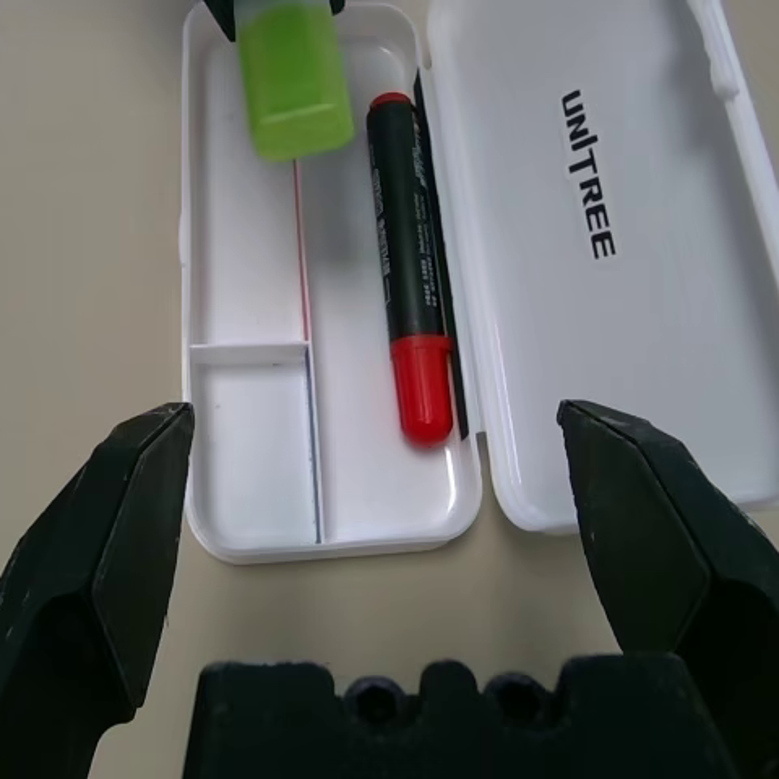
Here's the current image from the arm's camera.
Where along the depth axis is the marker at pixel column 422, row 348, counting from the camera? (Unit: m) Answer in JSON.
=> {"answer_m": 0.199}
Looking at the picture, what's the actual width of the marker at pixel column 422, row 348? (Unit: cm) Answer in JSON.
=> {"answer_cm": 1.7}
